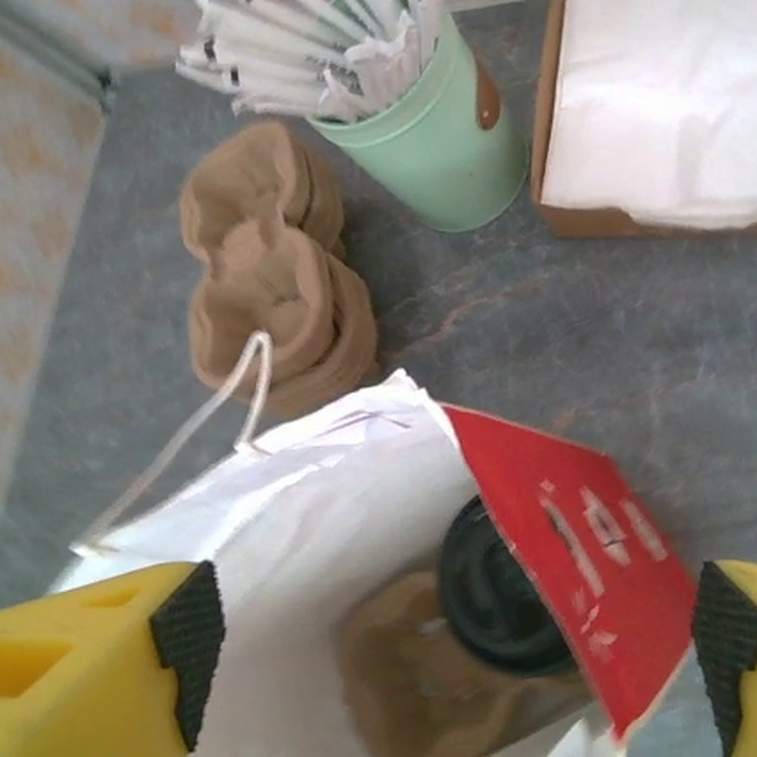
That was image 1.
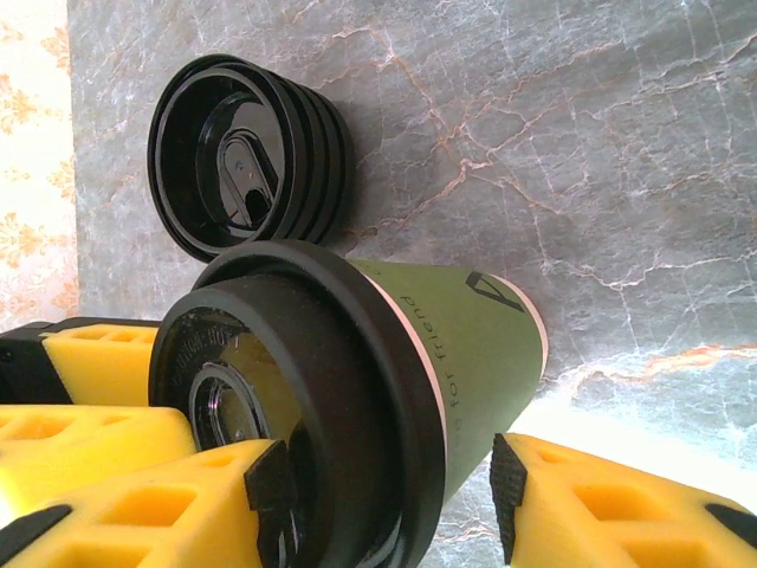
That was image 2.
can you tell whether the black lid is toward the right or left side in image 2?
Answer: left
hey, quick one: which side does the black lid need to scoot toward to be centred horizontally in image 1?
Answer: left
